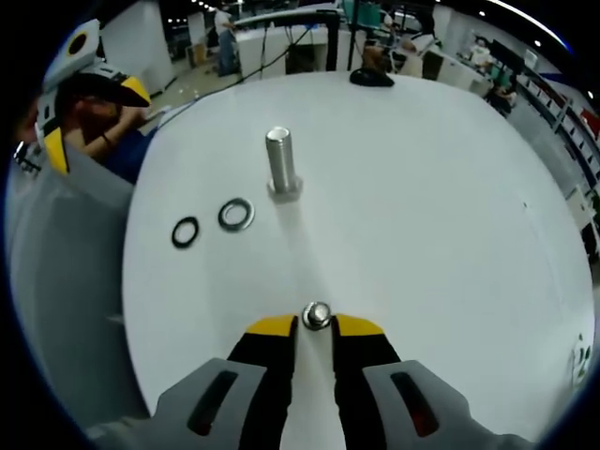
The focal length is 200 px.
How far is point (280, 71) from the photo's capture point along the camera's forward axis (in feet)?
4.823

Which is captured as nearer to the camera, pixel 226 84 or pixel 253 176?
pixel 253 176

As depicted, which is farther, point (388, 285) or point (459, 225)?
point (459, 225)

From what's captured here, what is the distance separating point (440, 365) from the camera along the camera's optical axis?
10.5 cm

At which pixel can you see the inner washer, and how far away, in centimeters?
(236, 214), 17.7 centimeters

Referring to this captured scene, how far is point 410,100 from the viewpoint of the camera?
307 mm

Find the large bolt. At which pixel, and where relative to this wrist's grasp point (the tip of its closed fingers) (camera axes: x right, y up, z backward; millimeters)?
(282, 162), offset (-22, 113, -21)

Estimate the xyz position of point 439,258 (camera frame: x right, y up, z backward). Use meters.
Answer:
(0.121, -0.026, -0.150)

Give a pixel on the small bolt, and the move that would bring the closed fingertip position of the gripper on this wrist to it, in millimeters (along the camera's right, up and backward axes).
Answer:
(318,316), offset (4, 3, 1)

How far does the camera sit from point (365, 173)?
198mm

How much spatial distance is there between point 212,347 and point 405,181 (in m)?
0.241

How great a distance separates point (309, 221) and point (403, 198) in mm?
99

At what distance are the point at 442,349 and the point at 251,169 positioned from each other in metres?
0.255

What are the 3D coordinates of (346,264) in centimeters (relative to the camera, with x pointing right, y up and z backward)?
(3.2, -2.8, -15.2)

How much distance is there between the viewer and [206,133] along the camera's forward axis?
250 mm

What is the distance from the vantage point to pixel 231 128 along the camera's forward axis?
0.819ft

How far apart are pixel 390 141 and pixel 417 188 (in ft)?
0.273

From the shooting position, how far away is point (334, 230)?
0.167 meters

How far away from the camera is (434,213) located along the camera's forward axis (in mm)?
174

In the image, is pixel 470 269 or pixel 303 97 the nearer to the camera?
pixel 470 269
